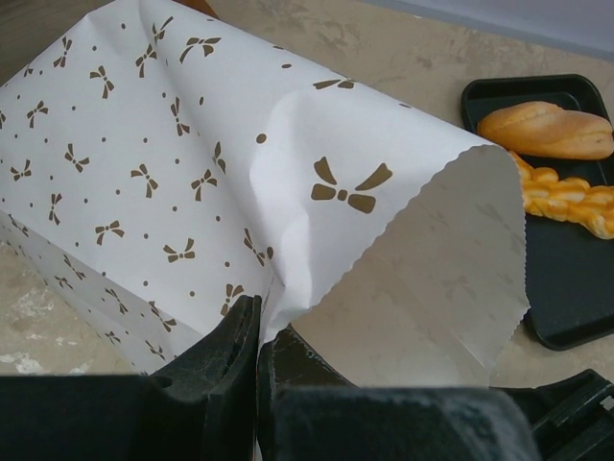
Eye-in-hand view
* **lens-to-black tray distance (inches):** 21
